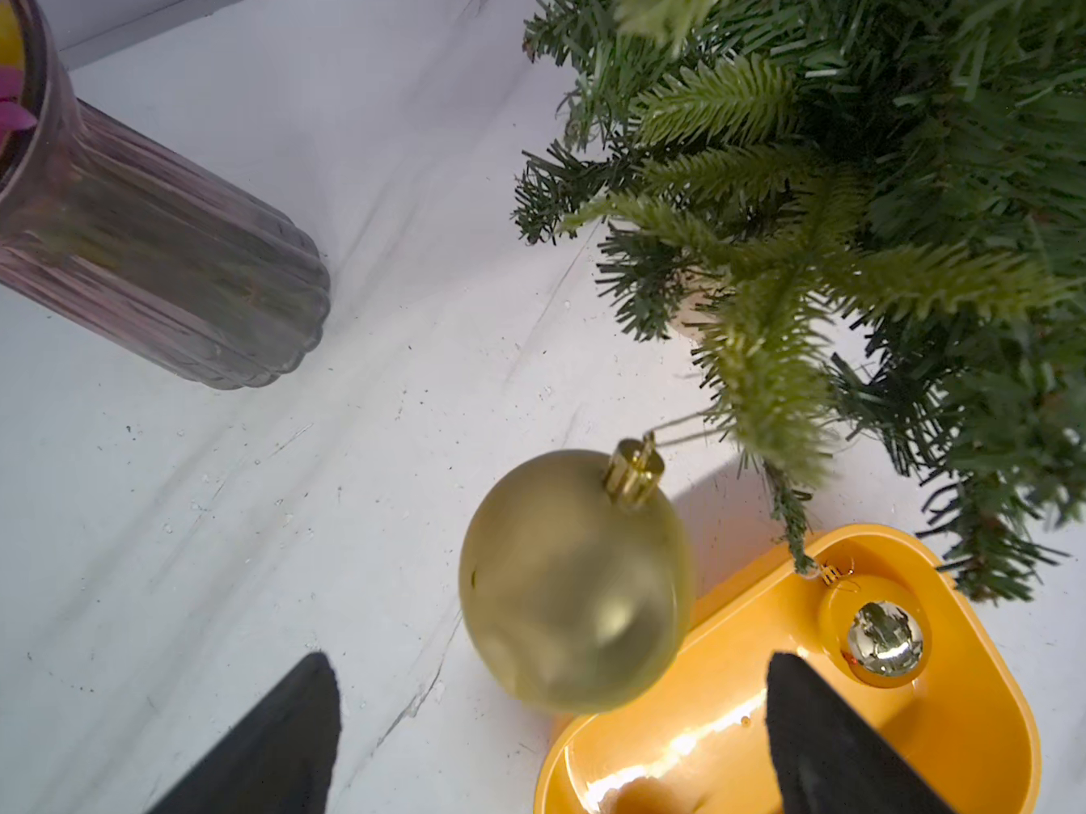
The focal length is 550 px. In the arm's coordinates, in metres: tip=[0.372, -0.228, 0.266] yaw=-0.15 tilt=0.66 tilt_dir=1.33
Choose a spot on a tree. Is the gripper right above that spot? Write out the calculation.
Tree: pixel (973, 193)
Going straight down, the gripper lands at: (536, 544)
Gap right in the picture: about 0.098 m
Gap up in the picture: about 0.095 m
Picture right, in the arm's axes = (cos(yaw), sin(yaw)) = (cos(-0.15), sin(-0.15)) = (0.989, -0.149)
Picture up, in the arm's axes = (-sin(yaw), cos(yaw)) = (0.149, 0.989)
Move = gap right * picture right + gap up * picture up = 0.098 * (0.989, -0.149) + 0.095 * (0.149, 0.989) = (0.111, 0.079) m
Target = tip + move = (0.372, -0.228) + (0.111, 0.079) = (0.483, -0.149) m
Length of the move = sqrt(0.111^2 + 0.079^2) = 0.136 m
Lined up (within 0.02 m)? 0.136 >= 0.02, so no
